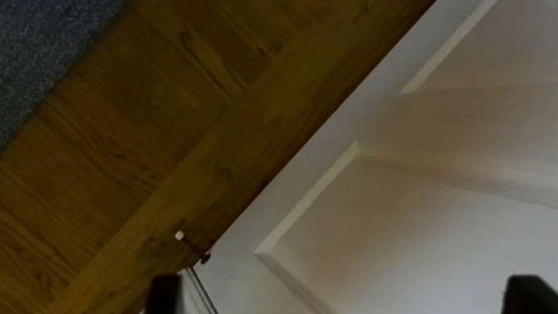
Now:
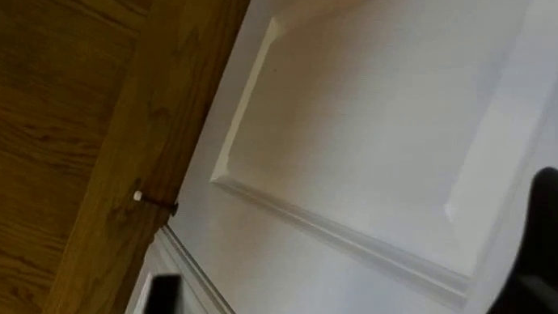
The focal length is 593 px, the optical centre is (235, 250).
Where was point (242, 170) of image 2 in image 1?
[288, 257]
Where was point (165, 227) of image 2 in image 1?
[190, 269]
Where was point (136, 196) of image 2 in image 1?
[178, 235]
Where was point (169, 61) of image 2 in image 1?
[249, 133]
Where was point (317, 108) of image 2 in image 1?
[381, 245]
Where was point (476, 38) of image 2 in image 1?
[537, 266]
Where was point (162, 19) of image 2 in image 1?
[257, 97]
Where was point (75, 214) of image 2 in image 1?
[118, 228]
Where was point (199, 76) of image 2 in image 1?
[268, 154]
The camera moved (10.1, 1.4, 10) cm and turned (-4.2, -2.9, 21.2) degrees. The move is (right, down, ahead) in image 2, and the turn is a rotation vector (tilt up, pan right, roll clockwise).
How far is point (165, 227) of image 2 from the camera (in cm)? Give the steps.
In image 1: (190, 269)
Lens distortion: small
With the camera's turn undone = (190, 269) rotated by (4.2, 2.9, -21.2) degrees = (221, 236)
Parallax in x = 221 − 165 = 56 px
Pixels from centre = 221 − 235 = -14 px
Depth = (focal length × move right − pixels from centre × move ahead) / parallax = (593 × 10.1 − (-14) × 10) / 56 = (5989.3 − (-140)) / 56 = 6129.3 / 56 = 109.5 cm
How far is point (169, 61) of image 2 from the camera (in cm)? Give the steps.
In image 1: (249, 133)
Lens distortion: small
With the camera's turn undone = (249, 133) rotated by (4.2, 2.9, -21.2) degrees = (227, 85)
Parallax in x = 227 − 169 = 58 px
Pixels from centre = 227 − 235 = -8 px
Depth = (focal length × move right − pixels from centre × move ahead) / parallax = (593 × 10.1 − (-8) × 10) / 58 = (5989.3 − (-80)) / 58 = 6069.3 / 58 = 104.6 cm
